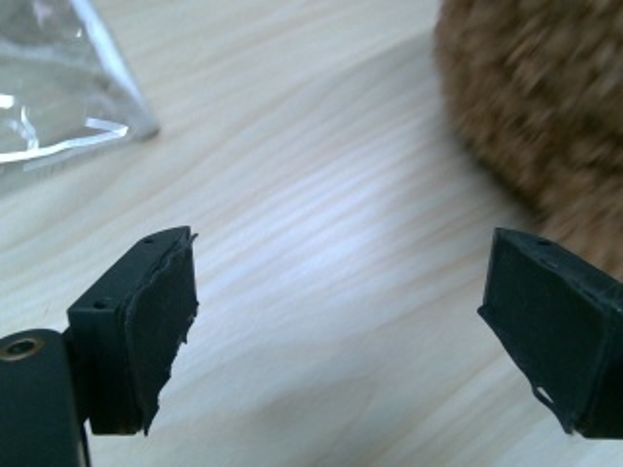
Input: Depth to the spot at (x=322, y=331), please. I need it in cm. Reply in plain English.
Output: 14.0 cm from the camera.
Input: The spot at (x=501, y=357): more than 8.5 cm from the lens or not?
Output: Yep
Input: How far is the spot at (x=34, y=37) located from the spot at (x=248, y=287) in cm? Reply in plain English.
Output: Around 21.7 cm, point to point.
